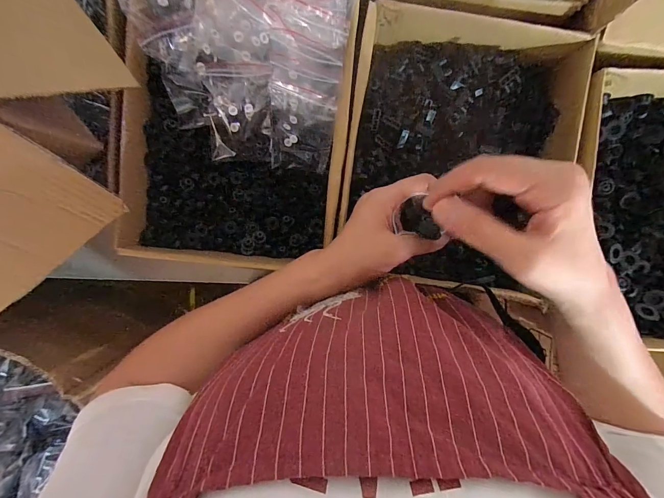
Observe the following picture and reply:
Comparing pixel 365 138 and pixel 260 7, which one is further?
pixel 365 138

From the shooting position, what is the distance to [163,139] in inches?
15.46

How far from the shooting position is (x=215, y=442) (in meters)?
0.163

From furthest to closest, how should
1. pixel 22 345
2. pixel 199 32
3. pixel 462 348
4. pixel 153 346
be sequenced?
pixel 22 345
pixel 199 32
pixel 153 346
pixel 462 348

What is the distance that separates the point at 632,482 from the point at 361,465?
0.127 meters

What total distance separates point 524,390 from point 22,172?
1.332ft

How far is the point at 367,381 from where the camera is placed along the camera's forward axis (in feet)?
0.589

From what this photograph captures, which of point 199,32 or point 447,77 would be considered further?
point 447,77

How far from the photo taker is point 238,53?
360mm

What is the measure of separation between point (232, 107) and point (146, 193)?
0.151m

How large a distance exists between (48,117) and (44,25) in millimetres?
242

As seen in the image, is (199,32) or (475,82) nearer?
(199,32)

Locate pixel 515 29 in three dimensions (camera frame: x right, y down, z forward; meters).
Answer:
(0.209, -0.249, 0.359)

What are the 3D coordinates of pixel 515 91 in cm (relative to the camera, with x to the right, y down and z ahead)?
(22.1, -19.1, 38.1)

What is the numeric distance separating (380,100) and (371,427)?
0.387 metres

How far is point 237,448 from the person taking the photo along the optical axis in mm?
158

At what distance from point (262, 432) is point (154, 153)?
1.187ft

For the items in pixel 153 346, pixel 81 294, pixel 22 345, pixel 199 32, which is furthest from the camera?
pixel 81 294

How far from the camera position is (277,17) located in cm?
31.8

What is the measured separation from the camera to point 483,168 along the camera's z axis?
204mm

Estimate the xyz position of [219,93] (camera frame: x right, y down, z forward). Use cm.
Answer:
(-13.1, -18.2, 37.0)

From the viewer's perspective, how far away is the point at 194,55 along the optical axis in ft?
1.175

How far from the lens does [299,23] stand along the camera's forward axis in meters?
0.316
